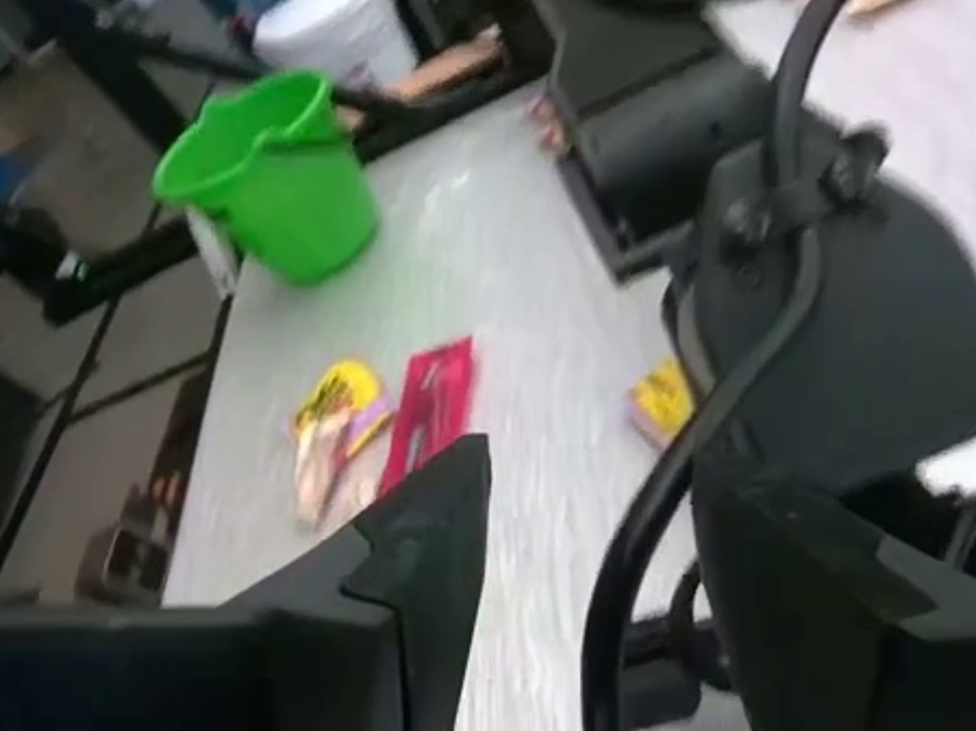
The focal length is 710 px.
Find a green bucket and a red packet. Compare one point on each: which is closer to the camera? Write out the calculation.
Green bucket: pixel (261, 168), depth ≈ 52.1 cm
Red packet: pixel (431, 416), depth ≈ 45.4 cm
Depths: 45.4 < 52.1
Closer to the camera: red packet
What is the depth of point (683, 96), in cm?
23.4
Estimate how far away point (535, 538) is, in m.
0.37
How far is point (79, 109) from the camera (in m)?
4.34
